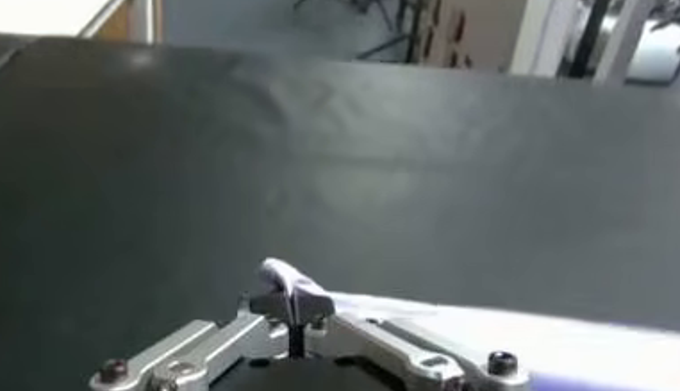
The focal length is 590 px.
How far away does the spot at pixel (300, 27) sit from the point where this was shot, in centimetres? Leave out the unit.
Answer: 304.1
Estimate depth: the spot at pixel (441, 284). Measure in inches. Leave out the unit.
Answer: 13.6
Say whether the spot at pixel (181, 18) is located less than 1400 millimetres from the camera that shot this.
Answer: no
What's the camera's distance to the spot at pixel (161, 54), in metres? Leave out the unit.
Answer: 0.556
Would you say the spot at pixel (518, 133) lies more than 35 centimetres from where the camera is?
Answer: yes
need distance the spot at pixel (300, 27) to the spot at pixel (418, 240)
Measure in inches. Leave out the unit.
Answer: 111.3
